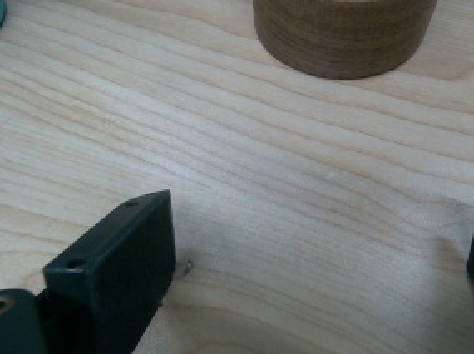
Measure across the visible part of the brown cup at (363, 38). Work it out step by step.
Real size: about 6.1 cm
Opposite edges: (258, 38), (423, 38)
Apparent size = 423 - 258 = 165 px
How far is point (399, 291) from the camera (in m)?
0.10
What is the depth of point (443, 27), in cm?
14.7
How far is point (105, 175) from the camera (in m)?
0.12
